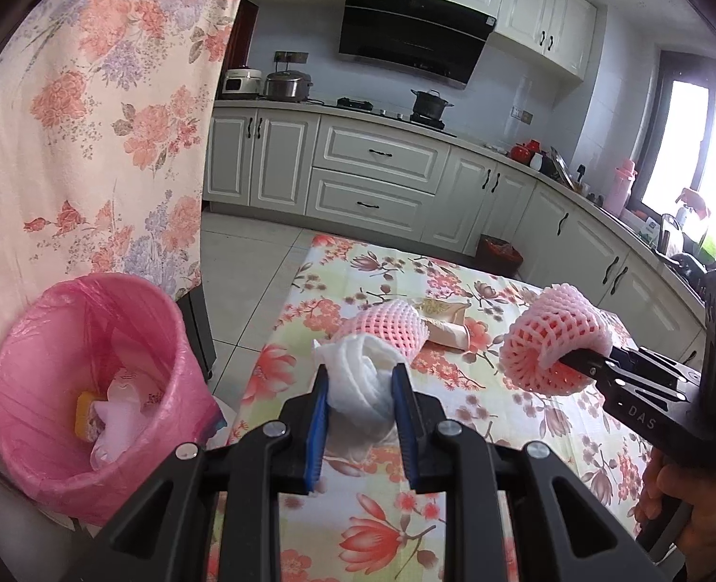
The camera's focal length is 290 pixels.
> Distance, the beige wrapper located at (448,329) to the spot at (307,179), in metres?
1.535 m.
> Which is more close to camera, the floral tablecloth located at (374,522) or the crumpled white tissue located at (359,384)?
The crumpled white tissue.
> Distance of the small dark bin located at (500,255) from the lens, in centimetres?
152.1 cm.
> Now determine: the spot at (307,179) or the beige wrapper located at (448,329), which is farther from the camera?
The spot at (307,179).
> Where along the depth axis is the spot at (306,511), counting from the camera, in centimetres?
18.4 cm.
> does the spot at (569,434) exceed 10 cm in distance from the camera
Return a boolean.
True
